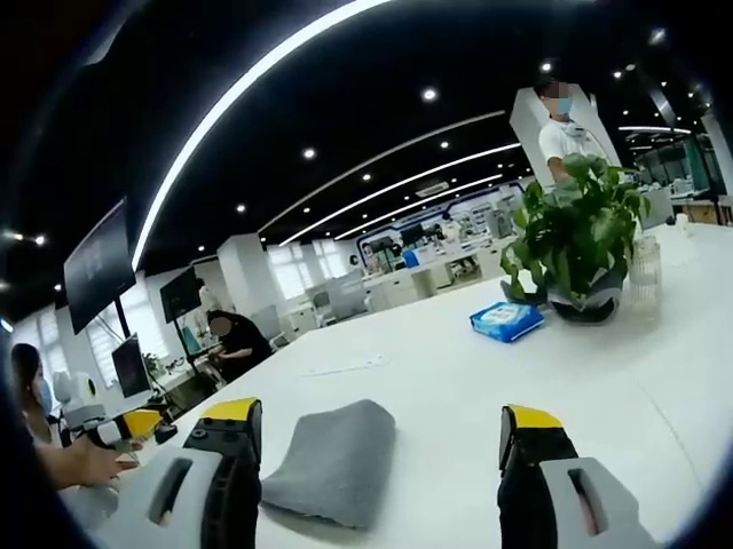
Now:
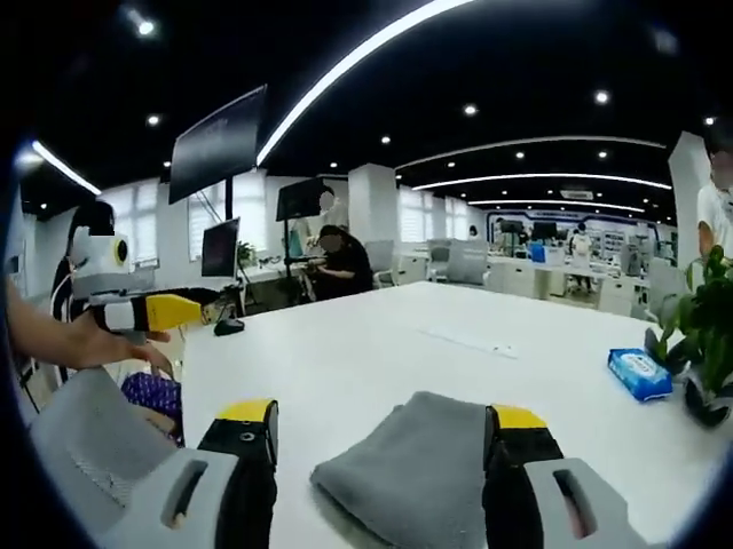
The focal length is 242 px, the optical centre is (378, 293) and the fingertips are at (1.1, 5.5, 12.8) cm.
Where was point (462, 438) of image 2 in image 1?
[336, 435]
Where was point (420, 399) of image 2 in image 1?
[302, 422]
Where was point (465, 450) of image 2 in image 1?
[340, 441]
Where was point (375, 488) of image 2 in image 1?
[289, 483]
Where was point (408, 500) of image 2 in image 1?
[310, 482]
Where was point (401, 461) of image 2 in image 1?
[300, 464]
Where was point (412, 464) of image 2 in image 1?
[308, 463]
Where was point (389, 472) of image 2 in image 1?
[295, 472]
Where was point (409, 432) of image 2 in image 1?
[300, 447]
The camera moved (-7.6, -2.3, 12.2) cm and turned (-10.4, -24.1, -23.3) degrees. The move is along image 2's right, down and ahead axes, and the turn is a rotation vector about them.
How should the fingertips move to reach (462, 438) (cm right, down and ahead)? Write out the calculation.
In image 1: (336, 435)
Lens distortion: too large to triangulate
Depth ≈ 19.8 cm
Right of the camera ≈ 8.3 cm
Down from the camera ≈ 14.4 cm
From the fingertips = (right, down, depth) − fingertips = (8.3, 14.4, 19.8) − (1.1, 5.5, 12.8) = (7.2, 8.9, 7.0) cm
Between the fingers? no
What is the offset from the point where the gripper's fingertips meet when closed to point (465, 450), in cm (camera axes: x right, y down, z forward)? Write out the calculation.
In image 1: (340, 441)
Lens distortion: too large to triangulate
Depth ≈ 18.5 cm
Right of the camera ≈ 8.3 cm
Down from the camera ≈ 15.0 cm
From the fingertips = (right, down, depth) − fingertips = (8.3, 15.0, 18.5) − (1.1, 5.5, 12.8) = (7.2, 9.5, 5.7) cm
Between the fingers? no
